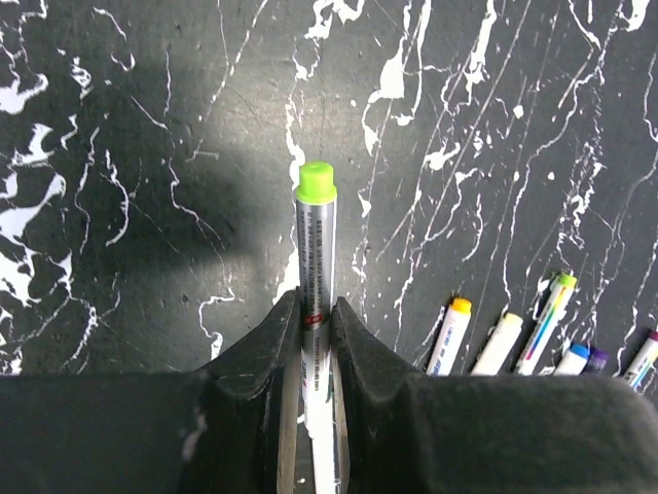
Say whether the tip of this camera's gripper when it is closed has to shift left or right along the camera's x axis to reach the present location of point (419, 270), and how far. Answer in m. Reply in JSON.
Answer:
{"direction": "right", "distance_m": 0.058}

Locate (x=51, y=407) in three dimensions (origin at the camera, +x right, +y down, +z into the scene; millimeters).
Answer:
(-22, 13, 32)

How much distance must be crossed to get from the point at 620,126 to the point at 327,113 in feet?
0.632

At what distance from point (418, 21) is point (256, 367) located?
0.592ft

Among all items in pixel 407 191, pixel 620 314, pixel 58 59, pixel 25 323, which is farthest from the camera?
pixel 620 314

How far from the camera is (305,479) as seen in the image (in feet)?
0.829

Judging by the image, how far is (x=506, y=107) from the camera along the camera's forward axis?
218 mm

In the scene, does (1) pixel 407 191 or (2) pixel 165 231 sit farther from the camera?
(1) pixel 407 191

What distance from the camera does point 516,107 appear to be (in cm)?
21.9

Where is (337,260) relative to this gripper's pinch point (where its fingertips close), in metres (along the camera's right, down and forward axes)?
(0.010, -0.013, 0.064)

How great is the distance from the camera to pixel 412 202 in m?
0.217

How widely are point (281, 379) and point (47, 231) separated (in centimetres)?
14.5

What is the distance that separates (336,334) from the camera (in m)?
0.103

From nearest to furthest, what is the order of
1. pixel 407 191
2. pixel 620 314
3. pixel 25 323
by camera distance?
1. pixel 25 323
2. pixel 407 191
3. pixel 620 314

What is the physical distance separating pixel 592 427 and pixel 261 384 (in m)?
0.047

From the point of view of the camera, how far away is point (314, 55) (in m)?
0.178

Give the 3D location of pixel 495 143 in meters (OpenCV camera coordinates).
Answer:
(0.096, -0.059, 0.222)

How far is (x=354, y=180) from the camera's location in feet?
0.663

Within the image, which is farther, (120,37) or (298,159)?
(298,159)

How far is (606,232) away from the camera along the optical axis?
0.272 meters

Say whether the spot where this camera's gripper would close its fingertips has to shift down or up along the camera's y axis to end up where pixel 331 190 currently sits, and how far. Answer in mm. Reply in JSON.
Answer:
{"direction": "up", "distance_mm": 35}

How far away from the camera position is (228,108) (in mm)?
174

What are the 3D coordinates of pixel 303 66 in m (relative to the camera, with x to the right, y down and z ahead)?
(-0.008, -0.081, 0.178)

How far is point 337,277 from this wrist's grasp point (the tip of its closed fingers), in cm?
6.8

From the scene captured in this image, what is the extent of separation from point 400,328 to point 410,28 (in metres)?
0.160

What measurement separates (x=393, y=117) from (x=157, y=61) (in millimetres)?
109

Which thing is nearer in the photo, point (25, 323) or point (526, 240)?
point (25, 323)
